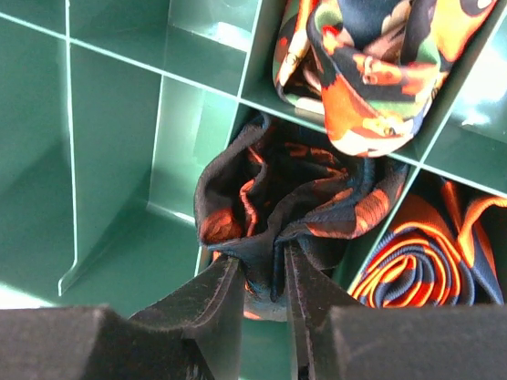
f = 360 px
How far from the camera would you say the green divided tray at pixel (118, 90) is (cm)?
Its depth is about 15.0 centimetres.
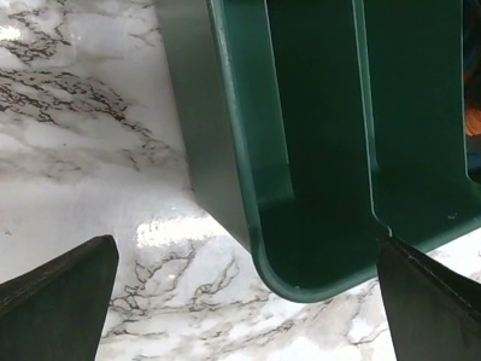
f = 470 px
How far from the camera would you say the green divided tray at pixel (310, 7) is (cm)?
Its depth is about 19.5 centimetres.
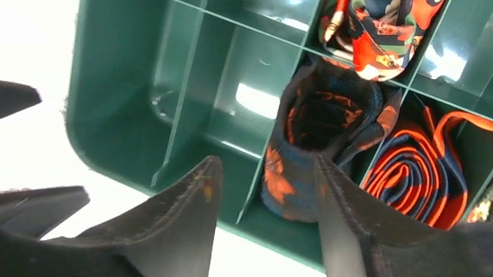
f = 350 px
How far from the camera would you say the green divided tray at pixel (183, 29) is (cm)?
Its depth is about 27.2 centimetres.
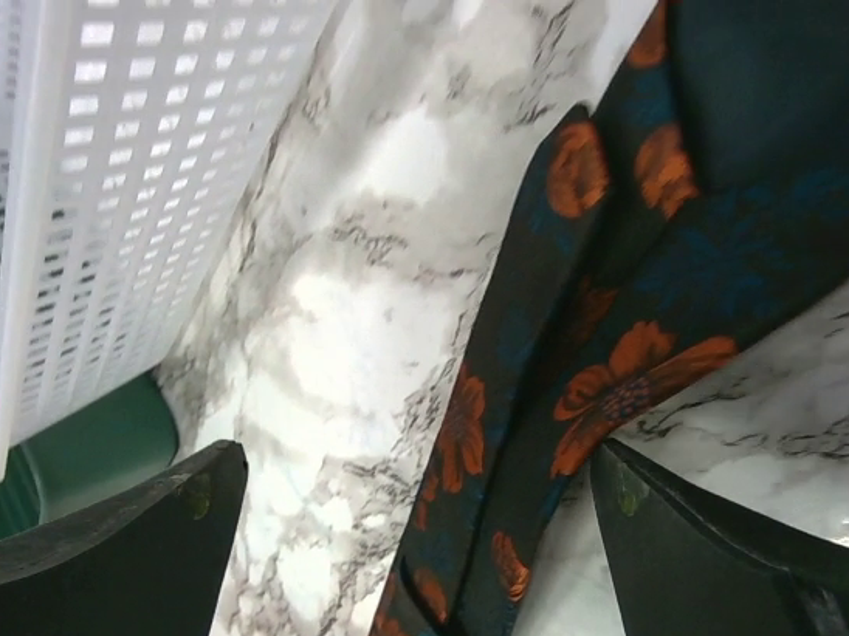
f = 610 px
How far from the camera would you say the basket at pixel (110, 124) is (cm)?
Its depth is about 16.3 centimetres.
